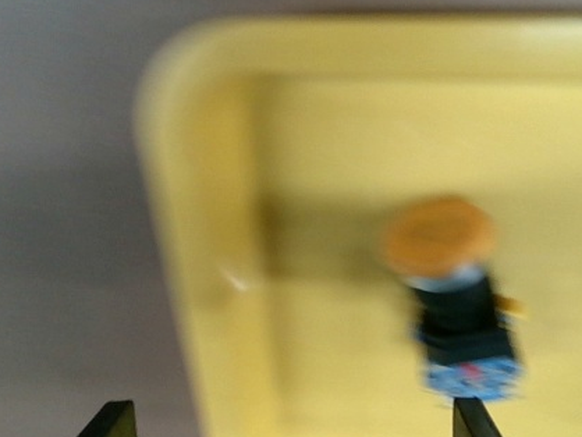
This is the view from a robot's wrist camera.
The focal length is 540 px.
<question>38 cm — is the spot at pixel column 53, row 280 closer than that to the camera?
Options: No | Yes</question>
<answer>Yes</answer>
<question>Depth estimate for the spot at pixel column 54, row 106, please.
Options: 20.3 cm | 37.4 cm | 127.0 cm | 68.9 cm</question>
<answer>20.3 cm</answer>
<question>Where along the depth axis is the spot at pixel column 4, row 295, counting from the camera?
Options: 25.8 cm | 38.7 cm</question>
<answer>25.8 cm</answer>
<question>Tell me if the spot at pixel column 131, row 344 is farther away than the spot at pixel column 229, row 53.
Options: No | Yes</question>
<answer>Yes</answer>
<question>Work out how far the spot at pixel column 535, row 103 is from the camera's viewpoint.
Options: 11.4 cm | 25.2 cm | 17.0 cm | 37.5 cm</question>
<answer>17.0 cm</answer>
